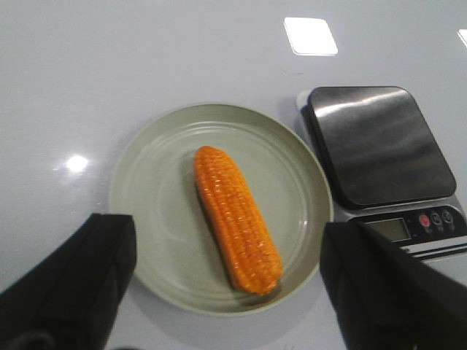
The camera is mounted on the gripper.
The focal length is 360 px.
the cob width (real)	4.0cm
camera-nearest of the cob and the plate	The cob
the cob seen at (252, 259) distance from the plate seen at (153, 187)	10.8cm
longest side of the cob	13.2cm
